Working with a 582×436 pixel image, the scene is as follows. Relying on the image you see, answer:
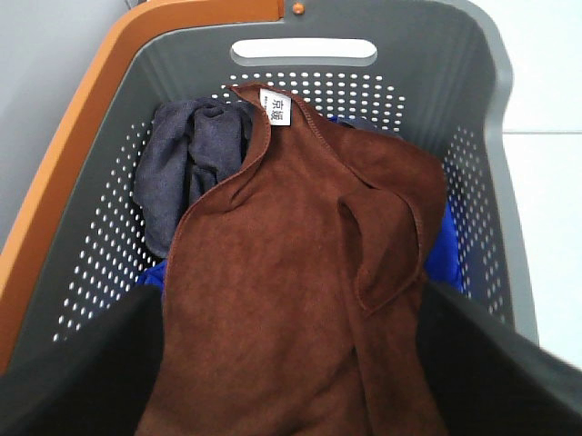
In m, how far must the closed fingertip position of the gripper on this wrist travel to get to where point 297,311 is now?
0.198

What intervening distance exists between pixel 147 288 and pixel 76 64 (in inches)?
19.29

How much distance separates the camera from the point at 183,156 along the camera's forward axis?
0.362 metres

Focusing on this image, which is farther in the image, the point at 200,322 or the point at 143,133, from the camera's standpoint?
the point at 143,133

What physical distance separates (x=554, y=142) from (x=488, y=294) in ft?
0.899

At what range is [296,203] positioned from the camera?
34.7 cm

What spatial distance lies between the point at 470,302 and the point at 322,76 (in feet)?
0.982

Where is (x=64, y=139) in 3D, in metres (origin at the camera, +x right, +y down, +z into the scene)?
(-0.138, -0.036, 0.277)

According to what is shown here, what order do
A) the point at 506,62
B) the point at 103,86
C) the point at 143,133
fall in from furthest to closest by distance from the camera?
the point at 143,133 → the point at 103,86 → the point at 506,62

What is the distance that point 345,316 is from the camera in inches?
12.01

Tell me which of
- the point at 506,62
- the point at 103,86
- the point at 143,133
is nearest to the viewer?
the point at 506,62

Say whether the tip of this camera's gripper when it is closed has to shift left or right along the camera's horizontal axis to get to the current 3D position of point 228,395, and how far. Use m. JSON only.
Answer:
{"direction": "left", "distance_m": 0.037}

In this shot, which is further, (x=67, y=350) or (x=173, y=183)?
(x=173, y=183)

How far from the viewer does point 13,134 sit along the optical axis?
1.410ft

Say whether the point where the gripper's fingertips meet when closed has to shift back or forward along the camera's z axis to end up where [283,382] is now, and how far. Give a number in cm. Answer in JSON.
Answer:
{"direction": "forward", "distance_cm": 16.0}

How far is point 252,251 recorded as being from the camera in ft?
1.100

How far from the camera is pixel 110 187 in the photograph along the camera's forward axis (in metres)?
0.318

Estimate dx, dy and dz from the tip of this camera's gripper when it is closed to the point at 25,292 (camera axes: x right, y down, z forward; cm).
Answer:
(-14.1, 1.8, 12.1)

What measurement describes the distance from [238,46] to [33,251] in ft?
0.726

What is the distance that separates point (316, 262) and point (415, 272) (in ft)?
0.225

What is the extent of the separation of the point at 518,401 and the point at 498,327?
21mm

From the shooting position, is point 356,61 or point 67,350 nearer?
point 67,350

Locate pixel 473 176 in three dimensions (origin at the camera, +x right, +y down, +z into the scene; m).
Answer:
(0.120, -0.014, 0.295)

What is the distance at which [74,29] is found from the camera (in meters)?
0.509

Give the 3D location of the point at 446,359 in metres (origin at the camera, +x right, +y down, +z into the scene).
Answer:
(0.036, 0.037, 0.104)

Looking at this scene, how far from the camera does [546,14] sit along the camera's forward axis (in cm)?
54.5

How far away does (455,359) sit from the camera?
0.099m
